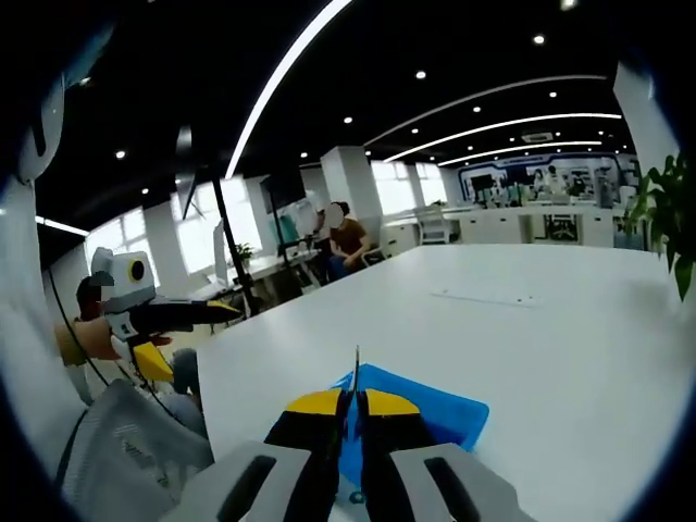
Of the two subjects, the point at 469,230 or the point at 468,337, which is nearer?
the point at 468,337

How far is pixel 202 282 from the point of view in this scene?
12.098 feet

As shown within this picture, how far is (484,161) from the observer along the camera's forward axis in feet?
15.501

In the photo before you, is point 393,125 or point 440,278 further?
point 393,125

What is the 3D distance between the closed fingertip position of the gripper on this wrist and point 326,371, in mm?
260

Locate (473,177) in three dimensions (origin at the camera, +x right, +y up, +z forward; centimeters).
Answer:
(285.9, 236.7, 445.1)

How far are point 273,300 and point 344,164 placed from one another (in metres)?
2.672

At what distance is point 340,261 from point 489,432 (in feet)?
6.902

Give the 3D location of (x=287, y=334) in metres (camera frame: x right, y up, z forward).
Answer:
(-0.158, -0.138, 0.542)

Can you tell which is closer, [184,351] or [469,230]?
[184,351]

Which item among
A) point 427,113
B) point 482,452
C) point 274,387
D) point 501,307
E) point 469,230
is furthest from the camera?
point 427,113

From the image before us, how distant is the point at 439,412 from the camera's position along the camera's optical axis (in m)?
0.193

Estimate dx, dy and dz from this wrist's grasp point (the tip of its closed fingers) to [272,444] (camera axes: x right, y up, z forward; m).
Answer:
(-0.028, 0.011, -0.071)

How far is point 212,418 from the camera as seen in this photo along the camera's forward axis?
0.883 feet

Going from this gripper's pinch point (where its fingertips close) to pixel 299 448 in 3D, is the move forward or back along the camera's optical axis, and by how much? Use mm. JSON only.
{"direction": "back", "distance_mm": 71}

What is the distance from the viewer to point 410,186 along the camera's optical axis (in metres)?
5.447

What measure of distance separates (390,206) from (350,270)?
3528 mm

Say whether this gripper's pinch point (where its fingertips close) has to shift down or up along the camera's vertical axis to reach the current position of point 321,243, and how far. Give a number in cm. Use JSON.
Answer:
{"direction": "up", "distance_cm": 46.3}

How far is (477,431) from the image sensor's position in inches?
5.37

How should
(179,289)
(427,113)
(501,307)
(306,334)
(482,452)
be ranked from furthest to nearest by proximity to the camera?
(179,289) → (427,113) → (306,334) → (501,307) → (482,452)

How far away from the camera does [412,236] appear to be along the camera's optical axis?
3.191m

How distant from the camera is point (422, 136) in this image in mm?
4083

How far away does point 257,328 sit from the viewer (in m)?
0.619

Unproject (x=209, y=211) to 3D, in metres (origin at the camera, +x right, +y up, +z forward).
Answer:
(-2.724, 1.291, 3.659)

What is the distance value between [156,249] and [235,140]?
8.050 feet

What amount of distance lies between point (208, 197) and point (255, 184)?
102.0 centimetres

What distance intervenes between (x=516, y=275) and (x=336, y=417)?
64.3cm
